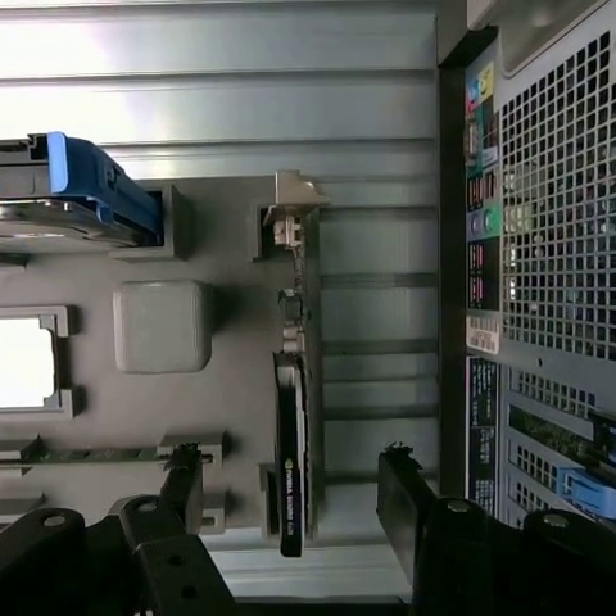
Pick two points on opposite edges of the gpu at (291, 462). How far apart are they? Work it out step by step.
Physical size ≈ 9.3 cm
Edge pixels: (289, 353), (294, 556)
Size in the image = √((294 - 289)² + (556 - 353)²) = 203 px
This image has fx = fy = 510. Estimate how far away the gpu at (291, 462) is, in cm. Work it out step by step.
Distance = focal length × physical size / size in the image = 510 × 9.3 / 203 = 23.4 cm
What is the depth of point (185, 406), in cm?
29.9
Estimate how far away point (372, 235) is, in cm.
29.8
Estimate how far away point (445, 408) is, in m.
0.290
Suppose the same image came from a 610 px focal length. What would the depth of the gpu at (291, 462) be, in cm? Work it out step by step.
Distance = focal length × physical size / size in the image = 610 × 9.3 / 203 = 27.9 cm
